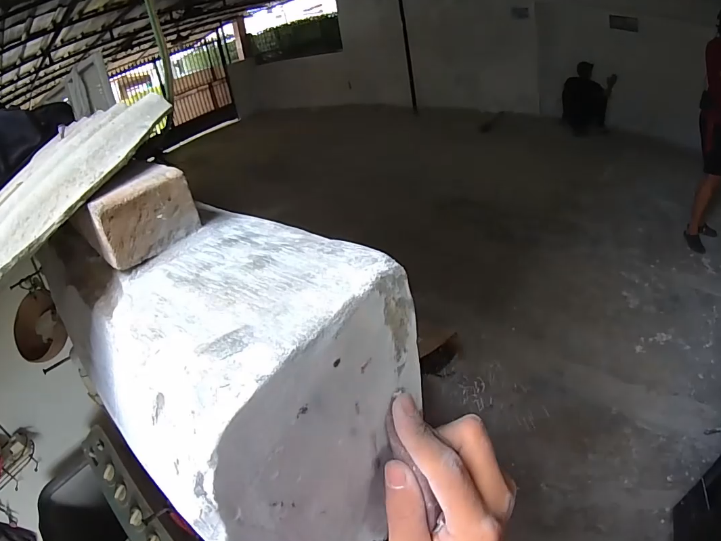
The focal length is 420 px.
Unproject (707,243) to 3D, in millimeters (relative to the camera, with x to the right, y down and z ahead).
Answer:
(2541, -264, 2272)

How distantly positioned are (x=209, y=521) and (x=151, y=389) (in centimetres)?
5.7

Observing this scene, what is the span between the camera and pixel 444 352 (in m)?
1.907

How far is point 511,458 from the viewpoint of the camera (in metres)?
1.441

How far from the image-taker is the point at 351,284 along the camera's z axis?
166 mm

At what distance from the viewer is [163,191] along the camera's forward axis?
21.2 cm

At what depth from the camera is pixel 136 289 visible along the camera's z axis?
19.6 centimetres

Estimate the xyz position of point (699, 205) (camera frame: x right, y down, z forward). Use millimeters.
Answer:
(2381, -520, 2195)

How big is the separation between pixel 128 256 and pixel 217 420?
0.413ft

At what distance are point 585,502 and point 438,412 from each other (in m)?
0.737

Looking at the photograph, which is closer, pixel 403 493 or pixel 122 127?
pixel 403 493

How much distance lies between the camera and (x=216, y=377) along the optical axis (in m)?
0.137

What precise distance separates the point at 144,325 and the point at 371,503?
0.541ft

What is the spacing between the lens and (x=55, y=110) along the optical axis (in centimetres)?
47.6

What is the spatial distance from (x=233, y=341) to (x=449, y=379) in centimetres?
174.9

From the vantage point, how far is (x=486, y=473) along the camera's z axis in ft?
0.648

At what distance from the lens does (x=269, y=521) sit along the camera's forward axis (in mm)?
155

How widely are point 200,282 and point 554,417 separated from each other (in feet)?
5.601

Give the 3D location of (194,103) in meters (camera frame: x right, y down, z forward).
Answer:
(-3.266, -3.319, 7.279)
